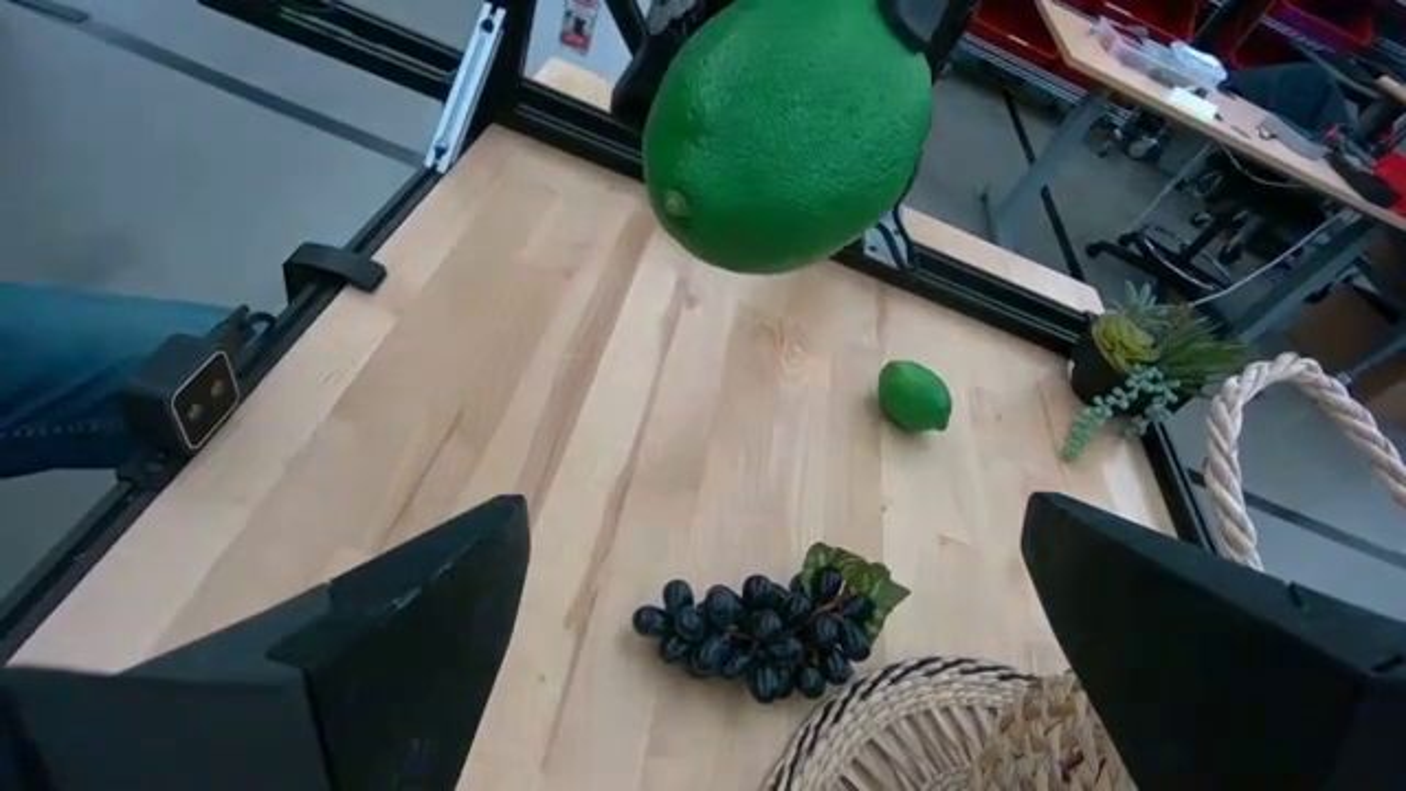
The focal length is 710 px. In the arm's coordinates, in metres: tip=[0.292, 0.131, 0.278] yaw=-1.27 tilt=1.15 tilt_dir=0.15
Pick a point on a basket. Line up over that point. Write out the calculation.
Basket: at (950, 723)
Going straight down, the gripper lands: below the picture
Gap right in the picture ≈ 0.238 m
Gap up in the picture ≈ 0.088 m
Picture right, in the arm's axes = (cos(yaw), sin(yaw)) = (cos(-1.27), sin(-1.27)) = (0.296, -0.955)
Picture up, in the arm's axes = (-sin(yaw), cos(yaw)) = (0.955, 0.296)
Move = gap right × picture right + gap up × picture up = 0.238 × (0.296, -0.955) + 0.088 × (0.955, 0.296) = (0.154, -0.201) m
Goal = tip + move = (0.292, 0.131) + (0.154, -0.201) = (0.446, -0.070) m
Length of the move = √(0.154² + (-0.201)²) = 0.253 m
Lined up to begin with (within 0.02 m)? 0.253 ≥ 0.02, so no
